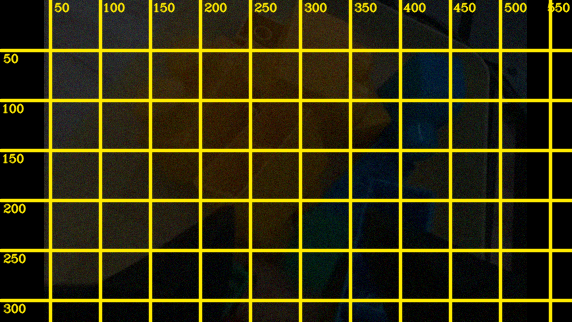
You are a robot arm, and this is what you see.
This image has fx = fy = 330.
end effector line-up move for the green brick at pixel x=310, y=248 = 0.009 meters to the right / 0.039 meters down.
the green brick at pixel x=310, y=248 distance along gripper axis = 0.042 meters.
